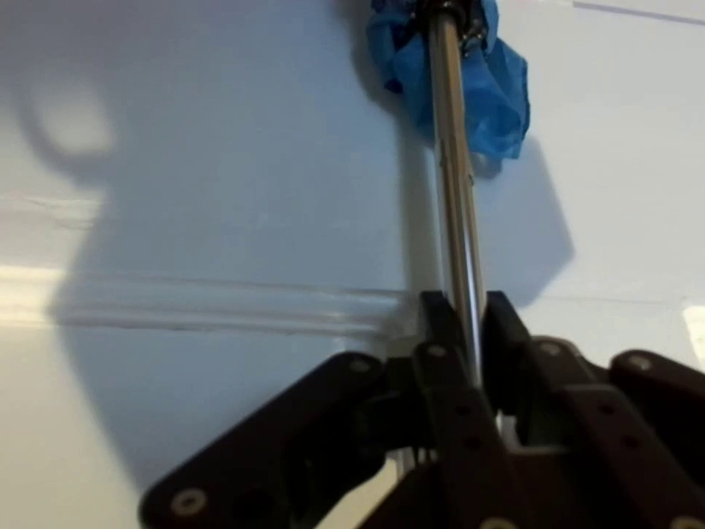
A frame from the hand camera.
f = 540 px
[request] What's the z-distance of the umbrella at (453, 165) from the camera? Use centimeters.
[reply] 17.3 centimeters.
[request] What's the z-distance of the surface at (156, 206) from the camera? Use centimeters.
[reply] 19.1 centimeters.
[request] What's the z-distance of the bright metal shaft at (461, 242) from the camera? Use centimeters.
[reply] 16.3 centimeters.
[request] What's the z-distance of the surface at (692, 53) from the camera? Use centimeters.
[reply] 28.2 centimeters.
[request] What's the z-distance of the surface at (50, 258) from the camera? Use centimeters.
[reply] 17.6 centimeters.
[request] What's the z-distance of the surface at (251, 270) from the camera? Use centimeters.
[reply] 18.4 centimeters.
